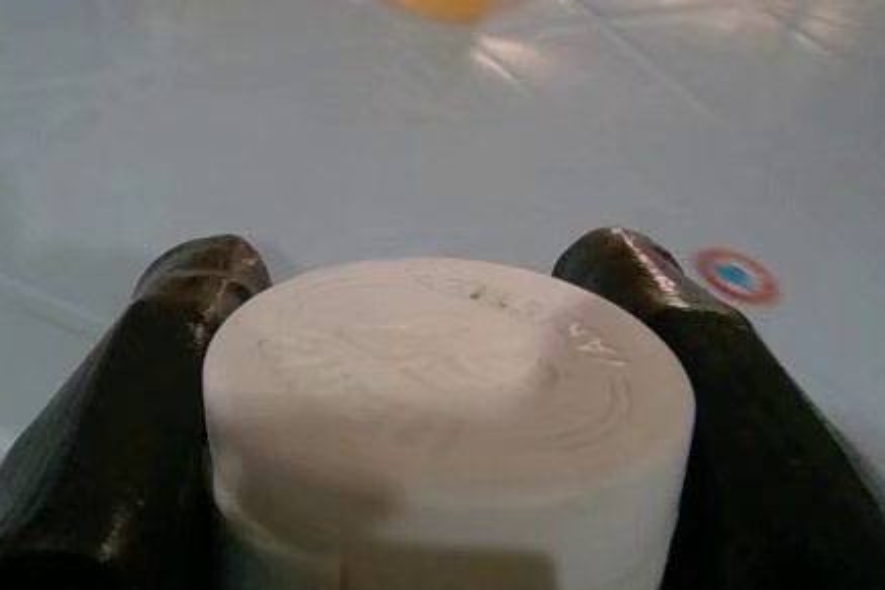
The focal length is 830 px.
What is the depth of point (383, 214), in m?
0.23
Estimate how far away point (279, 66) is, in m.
0.29
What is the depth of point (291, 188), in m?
0.23
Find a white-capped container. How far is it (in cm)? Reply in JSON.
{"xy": [450, 440], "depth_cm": 5.8}
